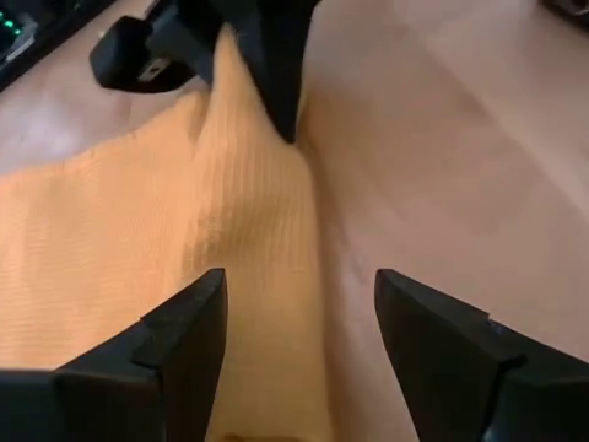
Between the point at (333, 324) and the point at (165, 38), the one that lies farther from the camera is the point at (165, 38).
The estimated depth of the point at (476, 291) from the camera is 13 cm.
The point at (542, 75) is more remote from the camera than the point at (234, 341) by 3 cm.
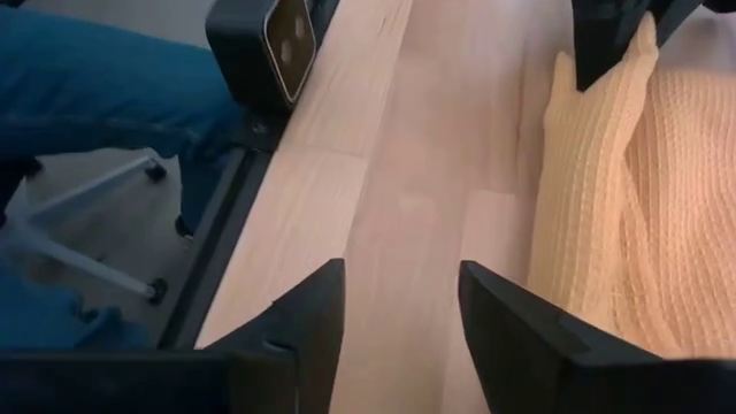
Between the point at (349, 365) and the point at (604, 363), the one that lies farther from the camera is the point at (349, 365).
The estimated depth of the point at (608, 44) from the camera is 18 cm.
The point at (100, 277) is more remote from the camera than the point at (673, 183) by 65 cm.
